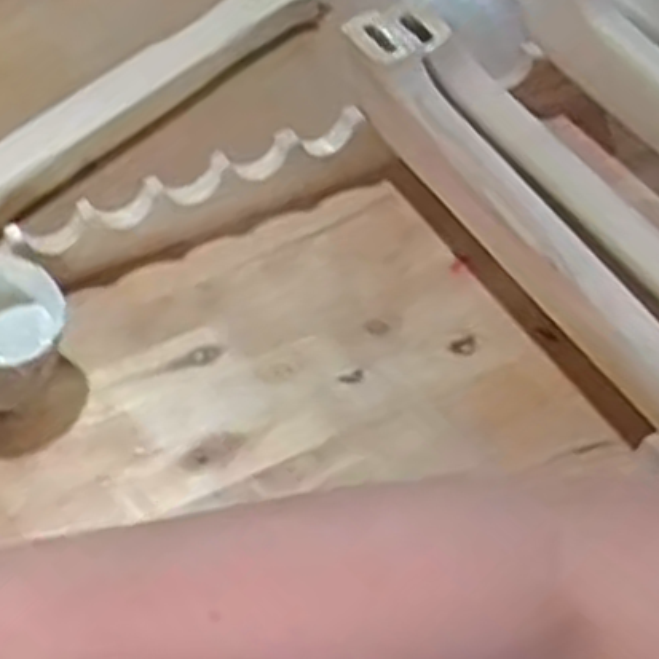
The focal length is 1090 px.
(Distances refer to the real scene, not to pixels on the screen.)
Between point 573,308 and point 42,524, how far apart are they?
0.315 m

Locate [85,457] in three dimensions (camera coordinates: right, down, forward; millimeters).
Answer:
(-141, 74, 624)

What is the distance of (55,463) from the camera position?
2.016 feet

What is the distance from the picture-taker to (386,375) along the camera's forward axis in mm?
651

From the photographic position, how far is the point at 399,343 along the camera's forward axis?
0.674 m

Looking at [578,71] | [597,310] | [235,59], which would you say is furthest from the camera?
[235,59]

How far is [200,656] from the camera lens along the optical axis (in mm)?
371

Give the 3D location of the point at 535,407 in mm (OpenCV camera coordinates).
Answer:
(118, 45, 633)

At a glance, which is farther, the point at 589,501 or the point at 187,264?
the point at 187,264

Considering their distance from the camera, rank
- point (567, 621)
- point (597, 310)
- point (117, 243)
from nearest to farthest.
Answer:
point (567, 621) → point (597, 310) → point (117, 243)

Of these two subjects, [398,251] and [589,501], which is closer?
[589,501]

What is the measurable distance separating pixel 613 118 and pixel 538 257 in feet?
0.631

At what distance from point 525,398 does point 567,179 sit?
0.131m

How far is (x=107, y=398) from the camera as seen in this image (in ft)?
2.144

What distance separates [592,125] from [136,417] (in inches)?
15.24

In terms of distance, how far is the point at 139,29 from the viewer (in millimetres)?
1000

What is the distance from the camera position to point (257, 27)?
2.999 feet

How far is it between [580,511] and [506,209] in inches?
12.29

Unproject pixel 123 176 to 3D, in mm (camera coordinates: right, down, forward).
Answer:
(-159, -118, 835)

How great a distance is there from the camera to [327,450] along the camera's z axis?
62.0 centimetres

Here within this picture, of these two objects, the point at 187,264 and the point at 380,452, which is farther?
the point at 187,264

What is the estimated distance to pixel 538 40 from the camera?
78.2 centimetres

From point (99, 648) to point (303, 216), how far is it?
1.419 ft
